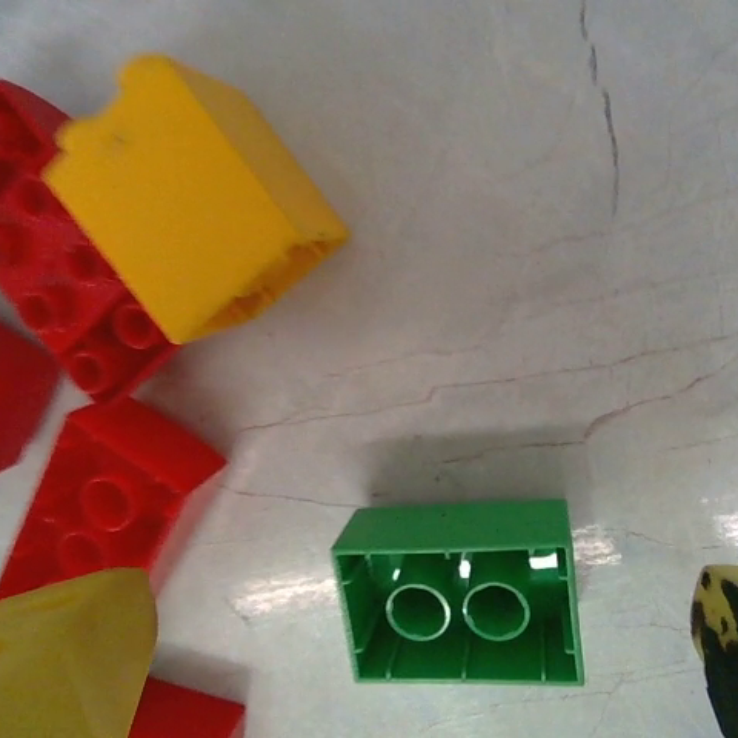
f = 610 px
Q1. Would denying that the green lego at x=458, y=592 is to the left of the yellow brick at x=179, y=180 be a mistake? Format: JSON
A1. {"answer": "no"}

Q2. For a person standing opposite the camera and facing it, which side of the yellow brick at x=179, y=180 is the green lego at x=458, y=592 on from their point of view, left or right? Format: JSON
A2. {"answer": "left"}

